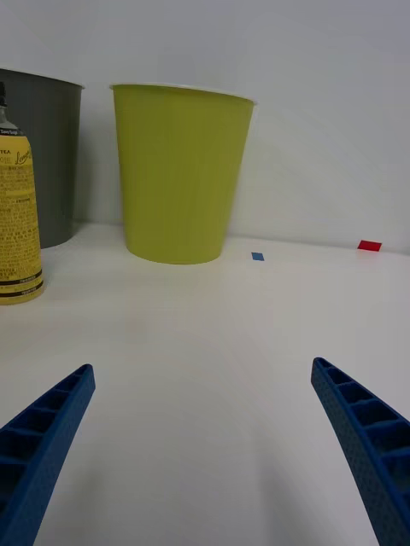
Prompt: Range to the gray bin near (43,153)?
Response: Approximately 43.9 cm.

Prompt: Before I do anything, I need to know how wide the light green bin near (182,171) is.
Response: Approximately 16.9 cm.

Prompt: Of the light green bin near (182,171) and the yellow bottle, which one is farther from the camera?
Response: The light green bin.

